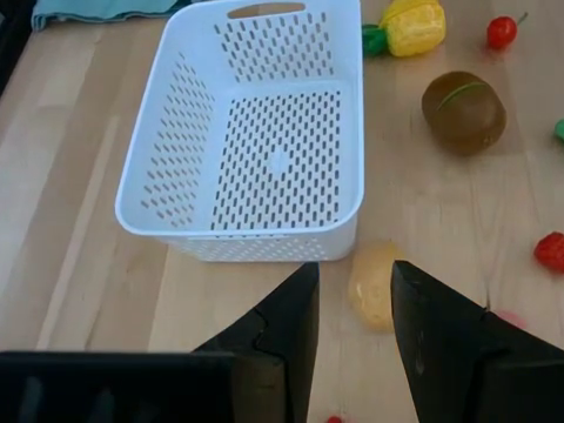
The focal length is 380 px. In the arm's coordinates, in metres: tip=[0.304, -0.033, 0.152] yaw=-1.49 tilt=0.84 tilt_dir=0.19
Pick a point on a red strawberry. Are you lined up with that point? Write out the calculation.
Red strawberry: pixel (557, 254)
Where the gripper would land, going straight down: (361, 355)
Offset right in the image ≈ 0.128 m
Offset up in the image ≈ 0.055 m
Image right, in the arm's axes = (cos(yaw), sin(yaw)) = (cos(-1.49), sin(-1.49)) = (0.081, -0.997)
Image up, in the arm's axes = (-sin(yaw), cos(yaw)) = (0.997, 0.081)
Move = offset right × image right + offset up × image up = 0.128 × (0.081, -0.997) + 0.055 × (0.997, 0.081) = (0.065, -0.123) m
Goal = tip + move = (0.304, -0.033) + (0.065, -0.123) = (0.369, -0.156) m
Length of the move = √(0.065² + (-0.123)²) = 0.139 m
Lined up (within 0.02 m)? 0.139 ≥ 0.02, so no
